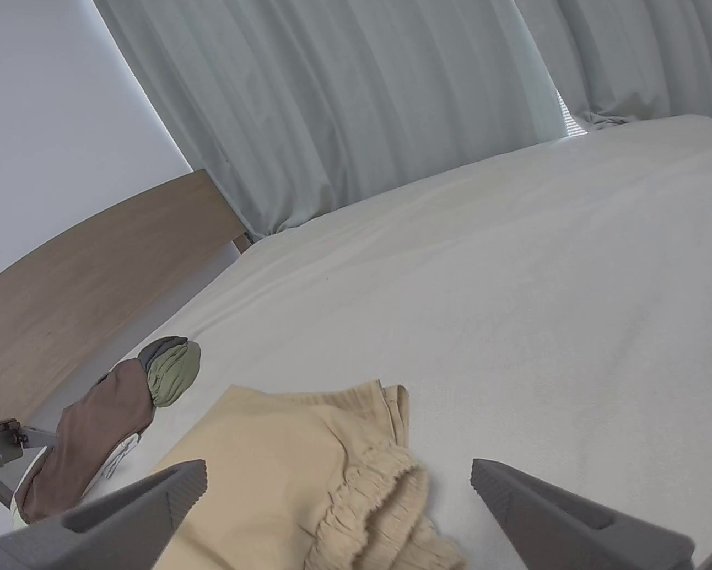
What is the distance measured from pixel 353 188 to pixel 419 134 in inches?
13.40

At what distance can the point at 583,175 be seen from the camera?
442 mm

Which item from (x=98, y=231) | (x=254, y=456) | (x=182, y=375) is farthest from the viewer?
(x=98, y=231)

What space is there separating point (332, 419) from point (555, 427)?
139mm

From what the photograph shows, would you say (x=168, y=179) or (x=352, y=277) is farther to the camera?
(x=168, y=179)

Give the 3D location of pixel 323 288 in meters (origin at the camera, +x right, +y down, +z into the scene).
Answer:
(-0.054, 0.006, 0.482)

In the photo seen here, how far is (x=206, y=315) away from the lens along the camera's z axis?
0.673m

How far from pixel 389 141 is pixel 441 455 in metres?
1.084

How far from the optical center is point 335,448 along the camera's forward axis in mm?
150

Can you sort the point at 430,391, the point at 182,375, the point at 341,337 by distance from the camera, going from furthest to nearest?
the point at 182,375 → the point at 341,337 → the point at 430,391

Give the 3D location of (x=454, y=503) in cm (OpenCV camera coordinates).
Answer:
(5.7, 11.8, 12.7)

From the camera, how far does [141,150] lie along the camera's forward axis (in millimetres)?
1051

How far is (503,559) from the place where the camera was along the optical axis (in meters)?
0.090

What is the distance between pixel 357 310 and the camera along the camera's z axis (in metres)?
0.369

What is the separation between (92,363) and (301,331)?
0.843 m

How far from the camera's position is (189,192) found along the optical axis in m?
1.163

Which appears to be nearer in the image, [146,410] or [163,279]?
[146,410]

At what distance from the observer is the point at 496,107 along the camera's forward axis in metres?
0.843

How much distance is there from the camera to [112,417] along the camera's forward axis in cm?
34.4

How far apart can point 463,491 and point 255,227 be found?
141.6 centimetres

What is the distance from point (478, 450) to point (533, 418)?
40 mm

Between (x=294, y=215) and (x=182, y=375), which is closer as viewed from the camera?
(x=182, y=375)

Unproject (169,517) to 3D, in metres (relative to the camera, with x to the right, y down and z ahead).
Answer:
(-0.052, 0.064, 0.054)
